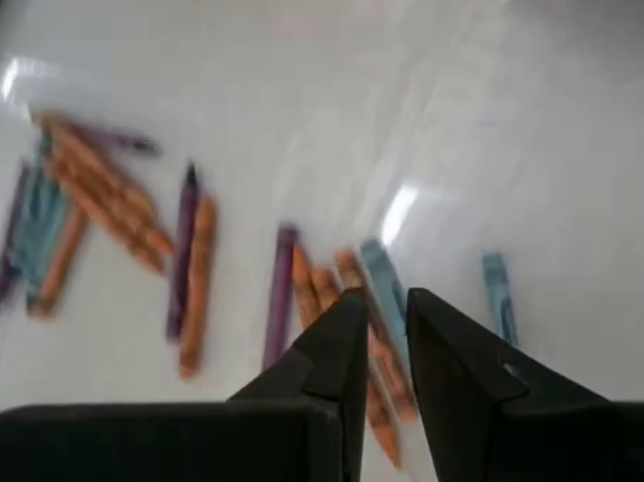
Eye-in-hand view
How far must I translate sideways so my jaws align with the purple crayon at x=179, y=289? Roughly is fine. Don't use digits.
Nine centimetres to the left
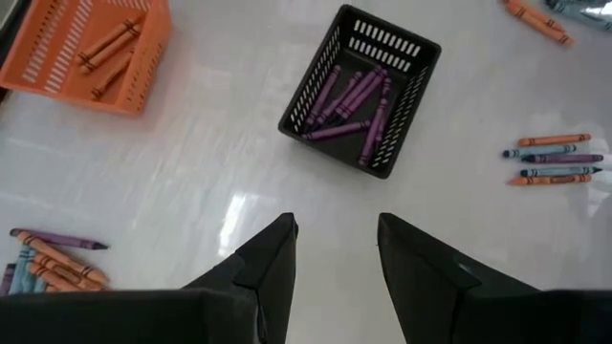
How far must I translate sideways so my jaws align with the black basket at x=364, y=43? Roughly is fine. Don't use digits.
Five centimetres to the right
